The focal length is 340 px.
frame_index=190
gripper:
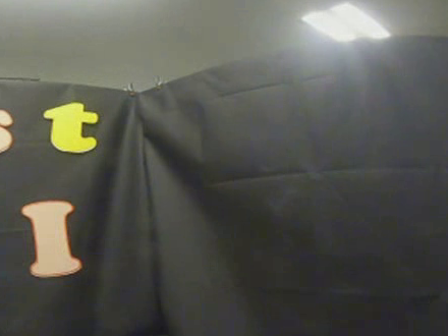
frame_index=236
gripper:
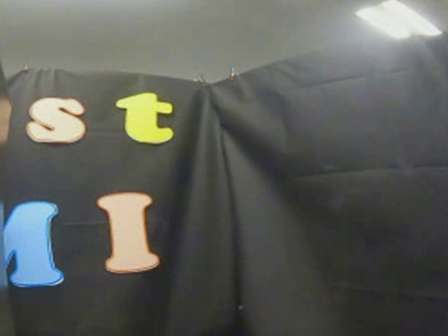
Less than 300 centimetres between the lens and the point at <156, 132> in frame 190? Yep
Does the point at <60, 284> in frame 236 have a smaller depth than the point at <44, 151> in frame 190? Yep
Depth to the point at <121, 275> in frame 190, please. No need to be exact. 100 centimetres
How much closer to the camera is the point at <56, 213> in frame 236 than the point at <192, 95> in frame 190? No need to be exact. 16 centimetres
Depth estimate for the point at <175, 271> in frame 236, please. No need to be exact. 101 centimetres
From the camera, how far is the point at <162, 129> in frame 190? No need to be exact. 108 centimetres
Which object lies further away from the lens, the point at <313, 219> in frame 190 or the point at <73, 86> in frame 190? The point at <73, 86> in frame 190
